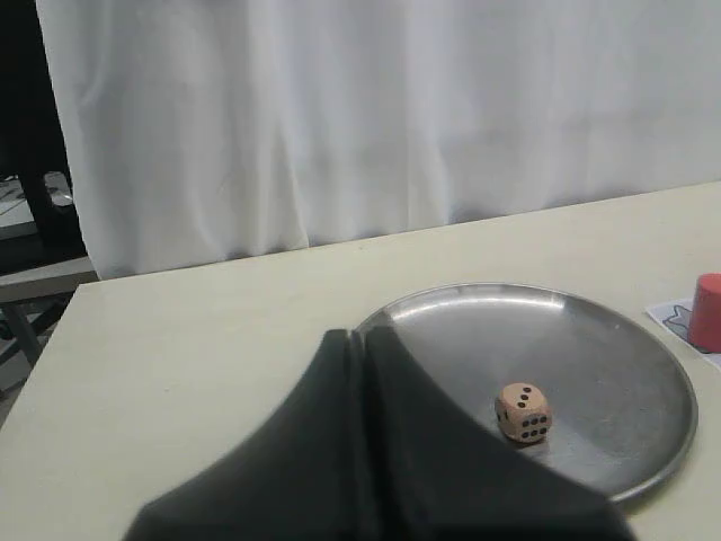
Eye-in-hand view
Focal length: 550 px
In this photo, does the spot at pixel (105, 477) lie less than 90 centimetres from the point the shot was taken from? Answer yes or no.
Yes.
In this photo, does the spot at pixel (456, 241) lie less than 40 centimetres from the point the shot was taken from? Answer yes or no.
No.
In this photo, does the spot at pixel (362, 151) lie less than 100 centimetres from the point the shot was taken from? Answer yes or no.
Yes.
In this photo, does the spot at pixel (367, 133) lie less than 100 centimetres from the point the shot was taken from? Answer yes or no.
Yes.
